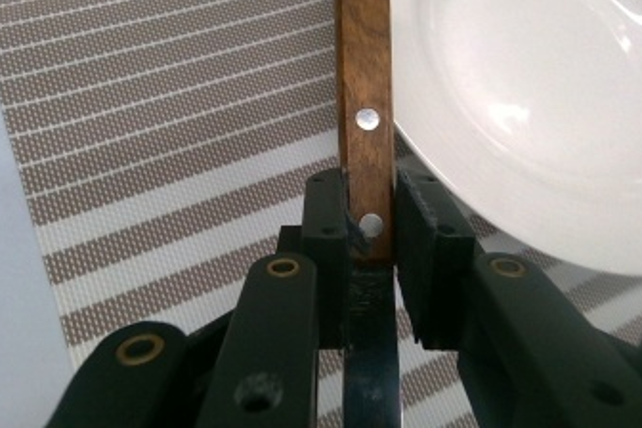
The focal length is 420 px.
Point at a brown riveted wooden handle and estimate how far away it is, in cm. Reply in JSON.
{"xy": [363, 58], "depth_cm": 10.0}
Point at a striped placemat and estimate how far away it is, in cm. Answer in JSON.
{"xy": [161, 65], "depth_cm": 17.9}
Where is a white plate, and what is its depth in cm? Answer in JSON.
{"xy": [564, 64], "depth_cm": 20.3}
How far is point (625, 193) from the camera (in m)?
0.171
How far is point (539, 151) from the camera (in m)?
0.185
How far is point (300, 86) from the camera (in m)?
0.186
